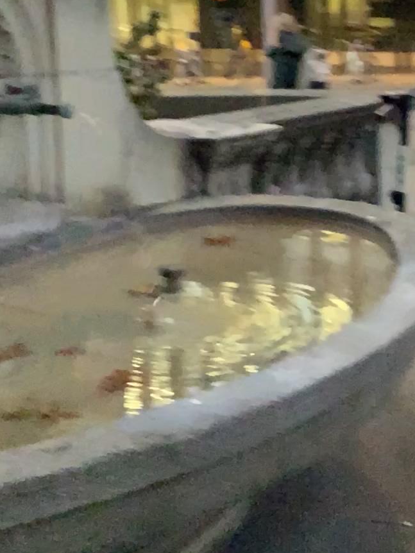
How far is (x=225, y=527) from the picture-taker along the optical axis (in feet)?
10.2

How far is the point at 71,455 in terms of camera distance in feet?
6.44

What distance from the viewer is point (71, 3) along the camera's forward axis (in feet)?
11.8

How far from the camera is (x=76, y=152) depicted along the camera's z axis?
3758mm

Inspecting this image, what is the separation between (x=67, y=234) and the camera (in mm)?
3725

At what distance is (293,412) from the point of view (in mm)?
2333

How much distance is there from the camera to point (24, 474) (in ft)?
6.27

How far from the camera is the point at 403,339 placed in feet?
8.50

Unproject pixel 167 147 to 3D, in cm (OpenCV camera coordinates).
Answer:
(-16, -53, 421)

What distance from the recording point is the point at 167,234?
421 centimetres
